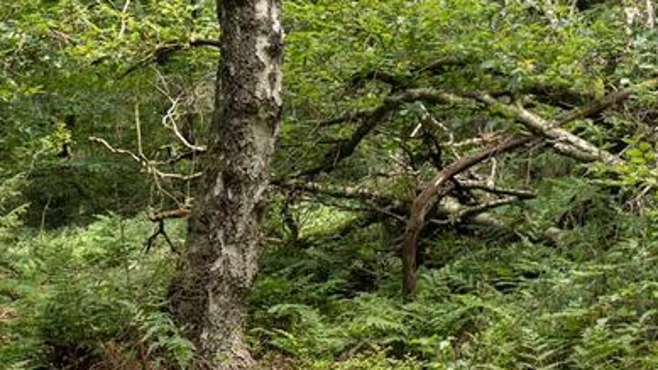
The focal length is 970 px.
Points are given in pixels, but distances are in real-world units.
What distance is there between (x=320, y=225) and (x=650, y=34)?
6.41m

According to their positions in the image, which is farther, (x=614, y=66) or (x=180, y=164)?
(x=180, y=164)

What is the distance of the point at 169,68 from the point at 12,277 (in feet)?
13.2

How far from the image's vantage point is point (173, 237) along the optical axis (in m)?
16.1

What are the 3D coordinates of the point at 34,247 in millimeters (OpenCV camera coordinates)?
(-4304, 930, 14582)

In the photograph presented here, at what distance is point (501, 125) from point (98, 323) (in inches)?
203

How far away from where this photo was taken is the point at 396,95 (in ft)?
34.4

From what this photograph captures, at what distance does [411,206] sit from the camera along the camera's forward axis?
10.5m

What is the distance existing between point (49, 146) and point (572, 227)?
8967mm

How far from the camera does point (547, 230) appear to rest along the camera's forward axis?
976 centimetres

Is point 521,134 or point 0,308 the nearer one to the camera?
point 521,134

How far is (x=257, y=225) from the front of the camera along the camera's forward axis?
9.27 m

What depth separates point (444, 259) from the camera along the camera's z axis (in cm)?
1100

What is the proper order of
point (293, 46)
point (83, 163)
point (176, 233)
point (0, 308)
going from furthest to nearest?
point (83, 163) → point (176, 233) → point (0, 308) → point (293, 46)

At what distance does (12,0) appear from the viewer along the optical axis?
470 inches

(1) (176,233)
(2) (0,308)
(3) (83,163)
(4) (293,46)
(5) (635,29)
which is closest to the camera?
(5) (635,29)

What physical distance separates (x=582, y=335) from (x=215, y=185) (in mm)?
3738

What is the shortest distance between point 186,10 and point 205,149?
2.01 metres

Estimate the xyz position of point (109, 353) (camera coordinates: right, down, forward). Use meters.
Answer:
(-2.04, 1.58, 9.13)

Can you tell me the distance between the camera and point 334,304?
10.3 meters

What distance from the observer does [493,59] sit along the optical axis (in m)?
9.71

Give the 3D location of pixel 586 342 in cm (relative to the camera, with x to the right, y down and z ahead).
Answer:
(177, 109, 653)

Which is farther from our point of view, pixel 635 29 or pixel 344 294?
pixel 344 294
